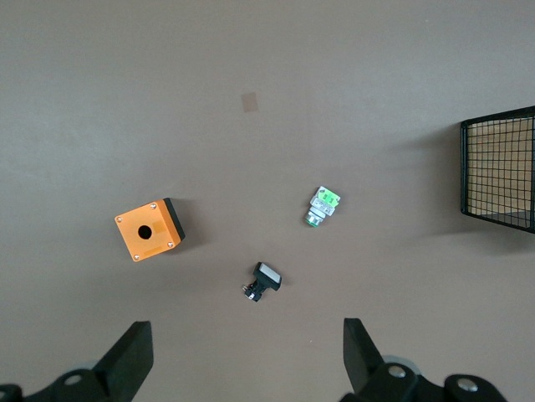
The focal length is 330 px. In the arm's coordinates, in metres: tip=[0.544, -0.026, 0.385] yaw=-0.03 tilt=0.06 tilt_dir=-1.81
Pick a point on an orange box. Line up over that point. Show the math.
Orange box: pixel (151, 230)
Spot straight below the gripper: (267, 207)
Offset right in the image ≈ -0.179 m
Offset up in the image ≈ -0.026 m
Image right, in the arm's axes = (cos(yaw), sin(yaw)) = (cos(-0.03), sin(-0.03)) = (1.000, -0.030)
Image up, in the arm's axes = (-sin(yaw), cos(yaw)) = (0.030, 1.000)
Move = offset right · image right + offset up · image up = -0.179 · (1.000, -0.030) + (-0.026) · (0.030, 1.000) = (-0.180, -0.021) m
Goal = tip + move = (0.544, -0.026) + (-0.180, -0.021) = (0.364, -0.047) m
Distance to move = √((-0.180)² + (-0.021)²) = 0.181 m
Lined up already (within 0.02 m)? 0.181 ≥ 0.02, so no
